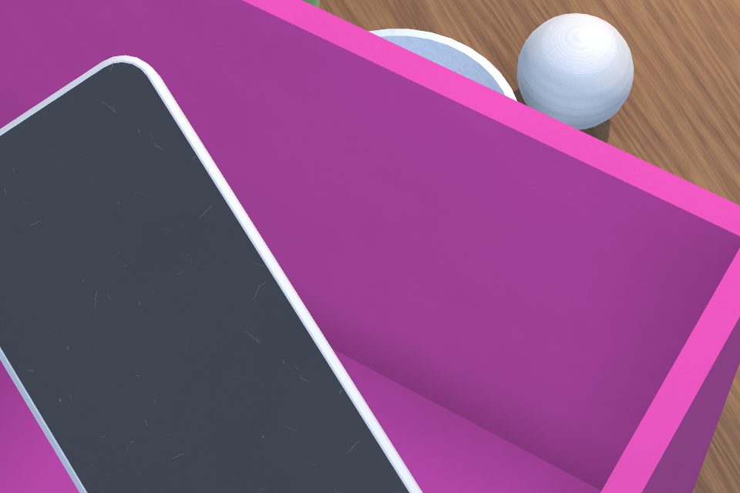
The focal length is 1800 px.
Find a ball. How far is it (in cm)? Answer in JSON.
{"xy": [576, 70], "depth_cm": 59.7}
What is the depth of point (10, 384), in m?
0.576
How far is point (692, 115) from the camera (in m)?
0.631
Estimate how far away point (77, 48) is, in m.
0.511
